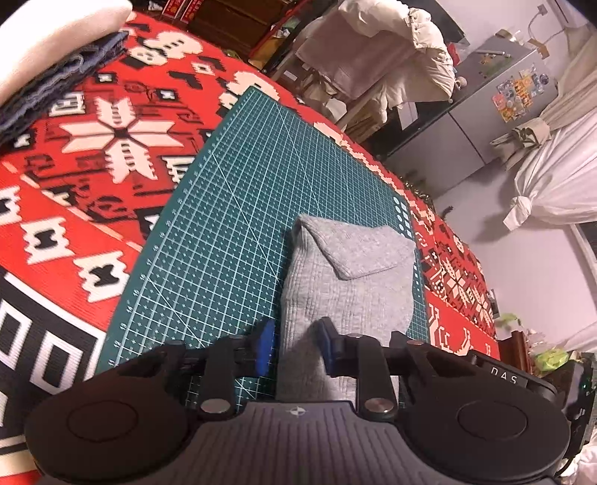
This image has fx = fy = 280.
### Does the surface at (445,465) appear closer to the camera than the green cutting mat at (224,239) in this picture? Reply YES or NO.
YES

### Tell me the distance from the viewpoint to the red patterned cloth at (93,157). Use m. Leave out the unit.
0.141

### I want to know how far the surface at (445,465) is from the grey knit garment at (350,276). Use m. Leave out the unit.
0.152

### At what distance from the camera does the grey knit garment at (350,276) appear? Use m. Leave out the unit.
0.186

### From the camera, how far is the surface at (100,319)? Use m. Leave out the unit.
0.114

